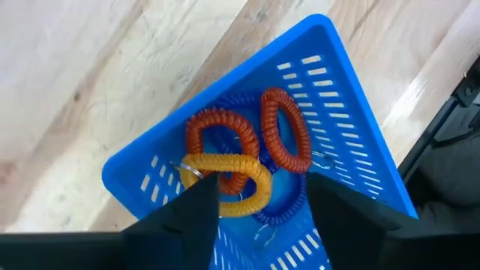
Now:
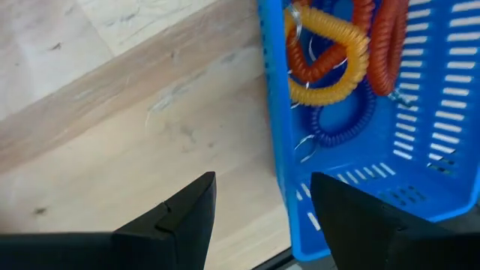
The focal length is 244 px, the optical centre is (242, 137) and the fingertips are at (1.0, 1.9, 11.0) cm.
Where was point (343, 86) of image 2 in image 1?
[259, 197]
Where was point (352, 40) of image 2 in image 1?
[245, 167]
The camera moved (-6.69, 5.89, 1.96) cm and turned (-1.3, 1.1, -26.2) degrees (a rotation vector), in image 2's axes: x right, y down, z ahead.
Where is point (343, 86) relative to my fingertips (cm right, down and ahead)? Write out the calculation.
In image 1: (259, 197)
Lens distortion: small
Corrected for the turn = (259, 197) rotated by (1.3, -1.1, 26.2) degrees = (228, 192)
Parallax in x = 228 - 343 = -115 px
Pixels from centre = 228 - 242 = -14 px
Depth = (focal length * move right - pixels from centre * move ahead) / parallax = (244 * (-6.69) - (-14) * 1.96) / (-115) = (-1632.36 - (-27.44)) / (-115) = -1604.92 / (-115) = 14.0 cm
Right of the camera = (x - centre x) * depth / focal length = (343 - 242) * 14.0 / 244 = 5.8 cm
Down from the camera = (y - centre y) * depth / focal length = (86 - 137) * 14.0 / 244 = -2.9 cm
Offset = (right, down, depth) - fingertips = (5.8, -2.9, 14.0) - (1.0, 1.9, 11.0) = (4.8, -4.8, 3.0) cm
Between the fingers? no
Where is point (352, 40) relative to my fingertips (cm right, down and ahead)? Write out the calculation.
In image 1: (245, 167)
Lens distortion: small
Corrected for the turn = (245, 167) rotated by (1.3, -1.1, 26.2) degrees = (228, 159)
Parallax in x = 228 - 352 = -124 px
Pixels from centre = 228 - 242 = -14 px
Depth = (focal length * move right - pixels from centre * move ahead) / parallax = (244 * (-6.69) - (-14) * 1.96) / (-124) = (-1632.36 - (-27.44)) / (-124) = -1604.92 / (-124) = 12.9 cm
Right of the camera = (x - centre x) * depth / focal length = (352 - 242) * 12.9 / 244 = 5.8 cm
Down from the camera = (y - centre y) * depth / focal length = (40 - 137) * 12.9 / 244 = -5.1 cm
Offset = (right, down, depth) - fingertips = (5.8, -5.1, 12.9) - (1.0, 1.9, 11.0) = (4.8, -7.0, 1.9) cm
Between the fingers? no
